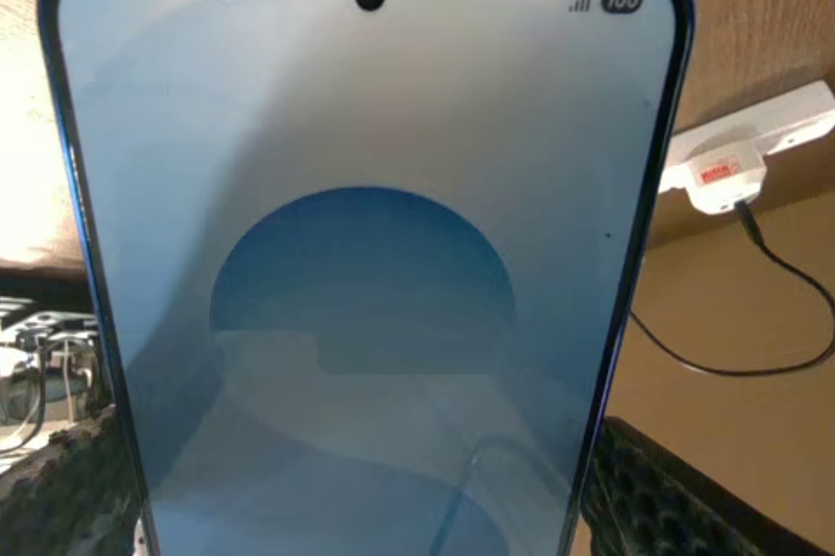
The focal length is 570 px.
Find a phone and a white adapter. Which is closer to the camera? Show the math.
Phone: pixel (366, 117), depth ≈ 6.9 cm
White adapter: pixel (715, 166), depth ≈ 40.2 cm
Compare the depths: 6.9 < 40.2
Answer: phone
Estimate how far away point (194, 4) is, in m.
0.063
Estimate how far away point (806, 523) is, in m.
0.649
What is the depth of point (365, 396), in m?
0.087
